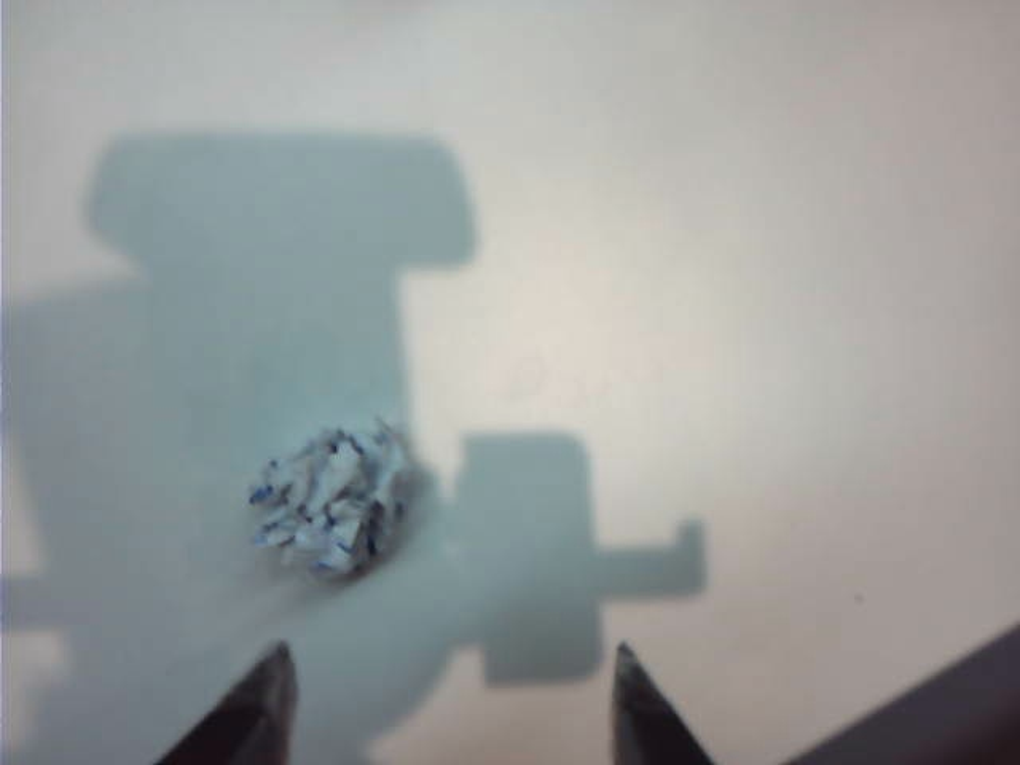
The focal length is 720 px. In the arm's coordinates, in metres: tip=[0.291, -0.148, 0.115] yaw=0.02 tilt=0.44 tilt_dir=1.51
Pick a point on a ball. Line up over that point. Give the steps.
Ball: pixel (332, 499)
Spot straight below the gripper: (472, 511)
Offset right in the picture ≈ -0.030 m
Offset up in the picture ≈ 0.009 m
Picture right, in the arm's axes = (cos(yaw), sin(yaw)) = (cos(0.02), sin(0.02)) = (1.000, 0.020)
Picture up, in the arm's axes = (-sin(yaw), cos(yaw)) = (-0.020, 1.000)
Move = offset right × picture right + offset up × picture up = -0.030 × (1.000, 0.020) + 0.009 × (-0.020, 1.000) = (-0.030, 0.008) m
Goal = tip + move = (0.291, -0.148) + (-0.030, 0.008) = (0.261, -0.140) m
Length of the move = √((-0.030)² + 0.008²) = 0.031 m
Lined up to begin with (within 0.02 m)? 0.031 ≥ 0.02, so no
